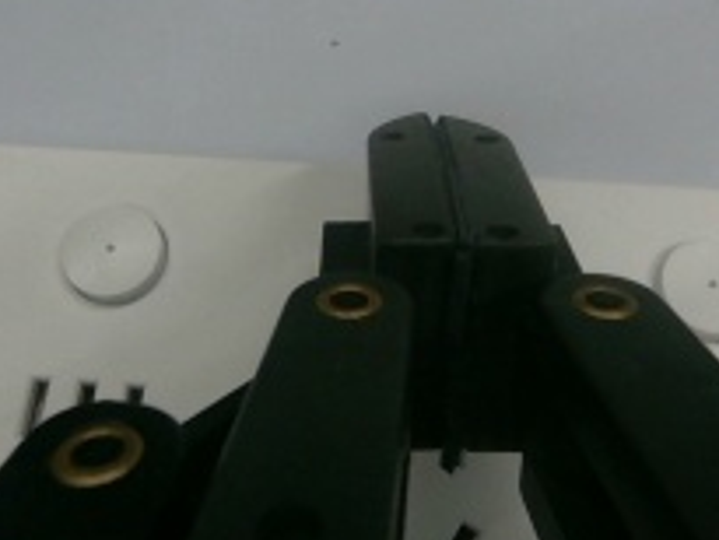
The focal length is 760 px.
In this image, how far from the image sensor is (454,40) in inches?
6.20

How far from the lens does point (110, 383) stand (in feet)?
0.335

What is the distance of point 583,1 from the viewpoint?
0.528ft

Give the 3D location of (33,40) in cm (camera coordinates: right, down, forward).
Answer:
(-6.8, -4.8, 15.8)

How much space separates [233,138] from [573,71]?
71 millimetres

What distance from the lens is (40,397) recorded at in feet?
0.337

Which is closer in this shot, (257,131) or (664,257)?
(664,257)

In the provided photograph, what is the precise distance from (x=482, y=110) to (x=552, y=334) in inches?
3.50

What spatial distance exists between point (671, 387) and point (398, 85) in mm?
104

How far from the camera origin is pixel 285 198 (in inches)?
4.37

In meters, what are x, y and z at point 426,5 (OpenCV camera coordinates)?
(0.014, -0.057, 0.161)

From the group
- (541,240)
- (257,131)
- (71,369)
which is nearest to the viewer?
(541,240)

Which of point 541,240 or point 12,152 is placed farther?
point 12,152

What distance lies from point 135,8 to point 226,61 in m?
0.025

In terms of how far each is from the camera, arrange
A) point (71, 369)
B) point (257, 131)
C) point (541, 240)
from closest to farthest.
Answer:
point (541, 240), point (71, 369), point (257, 131)

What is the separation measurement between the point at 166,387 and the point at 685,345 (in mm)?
65

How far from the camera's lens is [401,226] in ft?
0.274

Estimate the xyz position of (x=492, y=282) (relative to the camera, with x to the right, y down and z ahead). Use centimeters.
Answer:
(1.4, 0.1, 8.1)

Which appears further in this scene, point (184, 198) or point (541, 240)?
point (184, 198)

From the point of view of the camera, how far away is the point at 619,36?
15.8cm

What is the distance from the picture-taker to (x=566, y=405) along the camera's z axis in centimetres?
7.0

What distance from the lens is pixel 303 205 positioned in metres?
0.111

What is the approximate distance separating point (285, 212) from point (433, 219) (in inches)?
1.27
